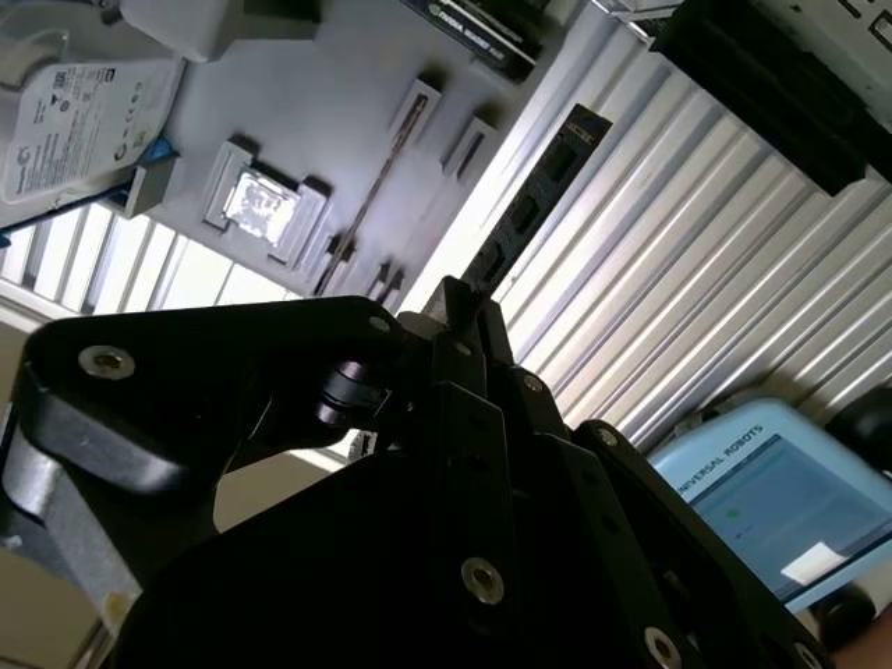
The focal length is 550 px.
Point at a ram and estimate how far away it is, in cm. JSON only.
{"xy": [537, 197], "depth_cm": 14.2}
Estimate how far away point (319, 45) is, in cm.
29.3
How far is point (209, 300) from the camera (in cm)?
37.9
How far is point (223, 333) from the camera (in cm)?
8.7
